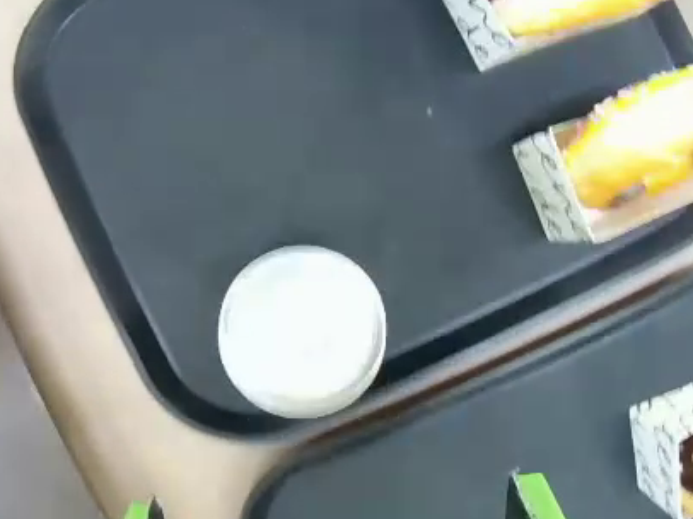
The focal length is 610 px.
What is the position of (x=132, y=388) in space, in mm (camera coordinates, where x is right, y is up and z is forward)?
(-111, -65, 301)

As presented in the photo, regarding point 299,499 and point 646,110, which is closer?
point 646,110

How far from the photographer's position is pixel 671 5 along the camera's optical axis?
0.299m

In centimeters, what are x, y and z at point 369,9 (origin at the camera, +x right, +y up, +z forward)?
(1.2, 12.6, 29.3)

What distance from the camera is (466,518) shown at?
31.1 cm

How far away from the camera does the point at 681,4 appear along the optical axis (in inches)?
11.93

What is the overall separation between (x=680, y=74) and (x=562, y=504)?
0.233 m

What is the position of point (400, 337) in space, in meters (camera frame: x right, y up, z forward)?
(0.027, -0.038, 0.304)

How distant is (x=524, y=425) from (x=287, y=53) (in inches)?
8.89

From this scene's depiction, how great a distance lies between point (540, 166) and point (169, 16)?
0.194m

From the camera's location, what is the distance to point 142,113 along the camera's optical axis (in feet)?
0.955

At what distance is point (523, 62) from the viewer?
11.73 inches

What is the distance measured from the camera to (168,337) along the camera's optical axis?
299 millimetres

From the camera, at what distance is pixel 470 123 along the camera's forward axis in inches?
11.77

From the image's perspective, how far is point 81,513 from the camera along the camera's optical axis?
0.301 metres

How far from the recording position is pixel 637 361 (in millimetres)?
310

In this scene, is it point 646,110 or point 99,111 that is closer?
point 646,110

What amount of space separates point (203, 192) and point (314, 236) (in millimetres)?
59

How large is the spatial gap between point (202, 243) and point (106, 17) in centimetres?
13.0

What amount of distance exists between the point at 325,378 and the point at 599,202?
0.141 m
